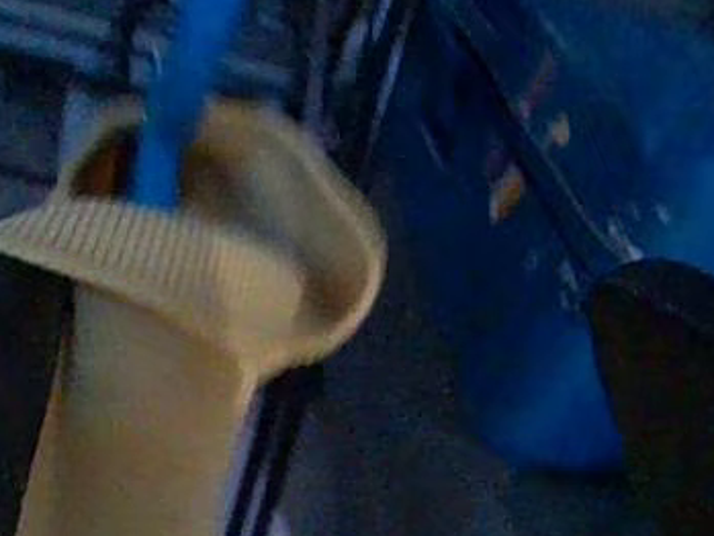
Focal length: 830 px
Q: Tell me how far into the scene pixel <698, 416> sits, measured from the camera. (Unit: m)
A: Around 0.085 m
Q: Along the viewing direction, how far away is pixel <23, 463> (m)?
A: Around 0.078 m
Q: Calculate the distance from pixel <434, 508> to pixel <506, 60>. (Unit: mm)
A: Around 341 mm
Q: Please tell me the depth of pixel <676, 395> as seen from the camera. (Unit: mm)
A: Around 89 mm
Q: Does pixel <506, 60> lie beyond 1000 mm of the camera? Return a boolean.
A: False
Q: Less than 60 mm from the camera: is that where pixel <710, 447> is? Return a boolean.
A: False
